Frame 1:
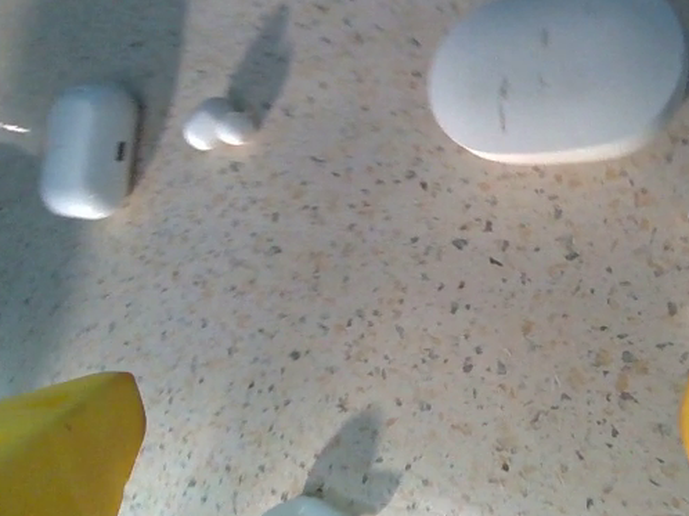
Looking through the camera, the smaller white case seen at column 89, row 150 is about twenty-two centimetres away.
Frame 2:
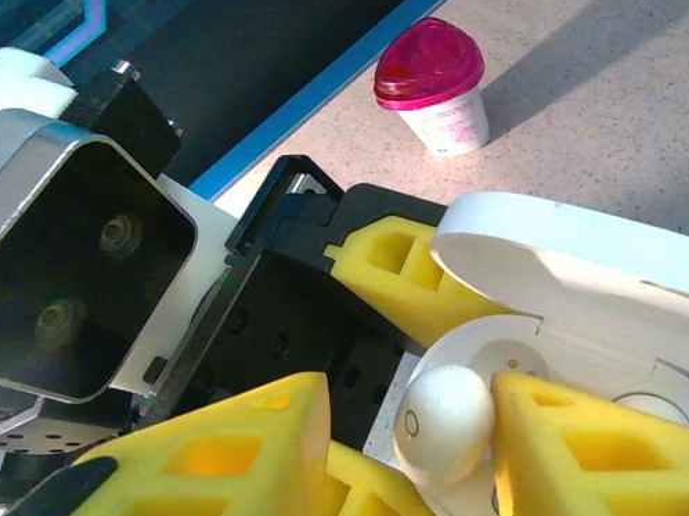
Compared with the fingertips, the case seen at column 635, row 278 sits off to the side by three centimetres right.
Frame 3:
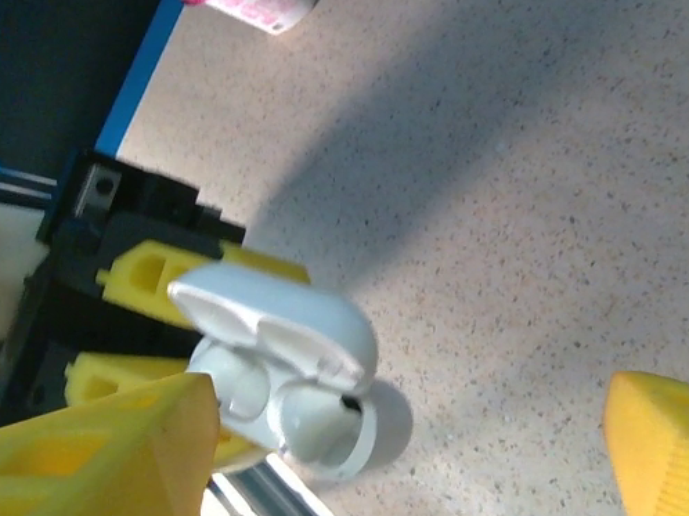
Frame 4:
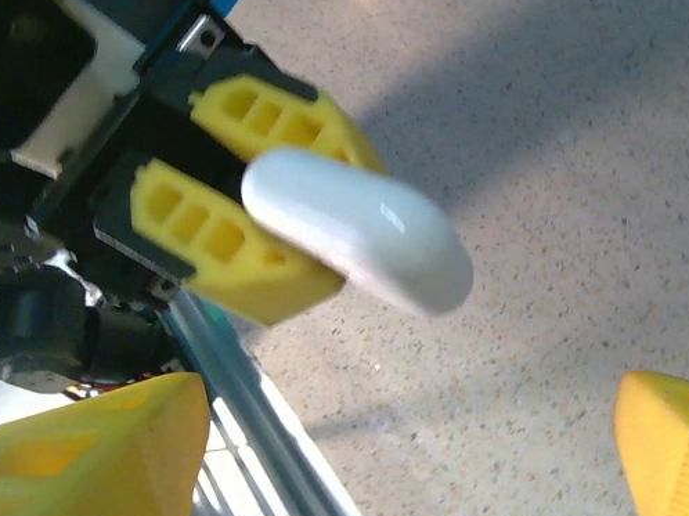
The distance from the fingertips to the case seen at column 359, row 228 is four centimetres.
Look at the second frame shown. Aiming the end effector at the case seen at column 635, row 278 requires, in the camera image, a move up.
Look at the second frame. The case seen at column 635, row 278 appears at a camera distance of seven centimetres.
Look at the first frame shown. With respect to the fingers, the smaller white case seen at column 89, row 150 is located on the left.
